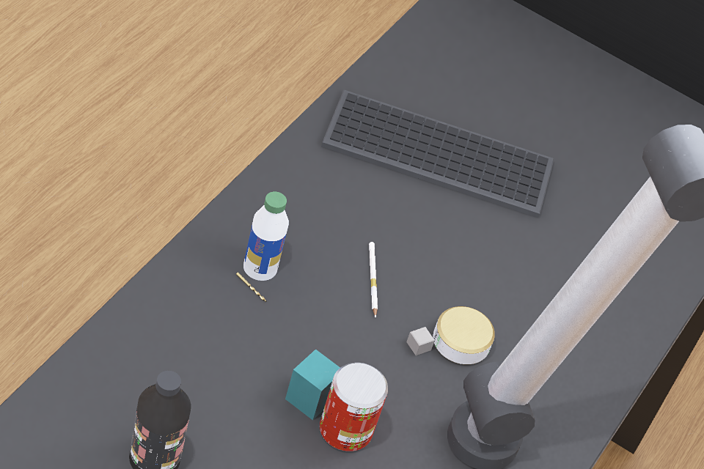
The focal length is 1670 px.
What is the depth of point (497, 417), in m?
2.188
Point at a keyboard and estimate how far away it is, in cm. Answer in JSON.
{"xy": [439, 153], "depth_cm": 264.6}
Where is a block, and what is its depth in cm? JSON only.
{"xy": [312, 384], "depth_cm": 223.4}
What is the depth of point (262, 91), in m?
3.991
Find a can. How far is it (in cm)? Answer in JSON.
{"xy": [353, 407], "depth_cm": 217.6}
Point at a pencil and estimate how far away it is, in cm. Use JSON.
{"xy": [373, 278], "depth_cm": 245.8}
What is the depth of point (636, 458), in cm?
348.4
